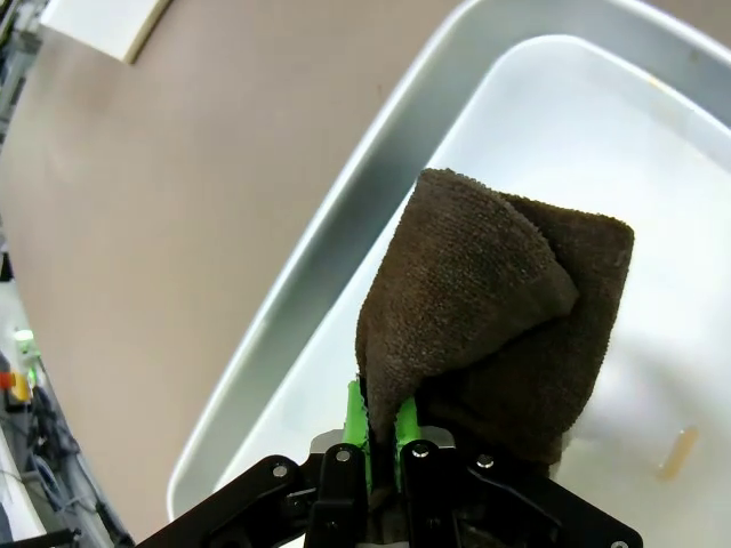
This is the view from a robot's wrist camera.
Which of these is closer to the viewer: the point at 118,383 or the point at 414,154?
The point at 414,154 is closest.
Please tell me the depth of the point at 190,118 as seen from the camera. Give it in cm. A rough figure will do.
The point at 190,118 sits about 25 cm away.
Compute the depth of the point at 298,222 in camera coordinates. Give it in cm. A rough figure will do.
The depth is 20 cm.
